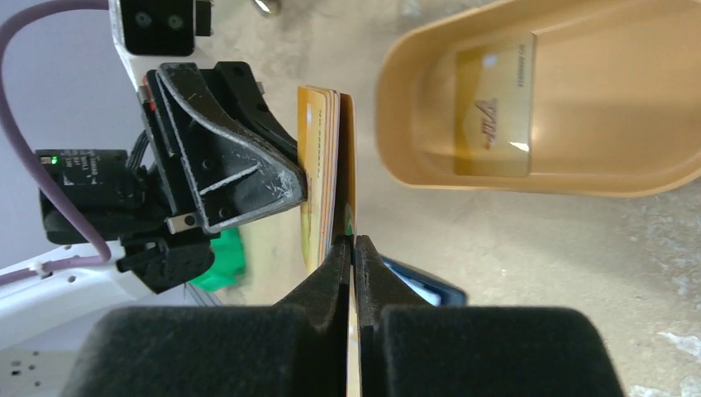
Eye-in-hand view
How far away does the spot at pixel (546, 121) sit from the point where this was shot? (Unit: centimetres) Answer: It's roughly 21.0 cm from the lens.
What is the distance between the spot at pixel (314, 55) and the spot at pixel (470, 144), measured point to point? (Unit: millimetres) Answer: About 221 mm apart.
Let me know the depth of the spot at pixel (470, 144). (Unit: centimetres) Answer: It's 24.6 cm away.
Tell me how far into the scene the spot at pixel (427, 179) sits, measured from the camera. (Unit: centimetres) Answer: It's 26.0 cm away.
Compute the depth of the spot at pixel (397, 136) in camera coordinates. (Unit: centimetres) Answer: That's 27.9 cm.
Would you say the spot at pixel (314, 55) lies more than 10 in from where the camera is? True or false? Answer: true
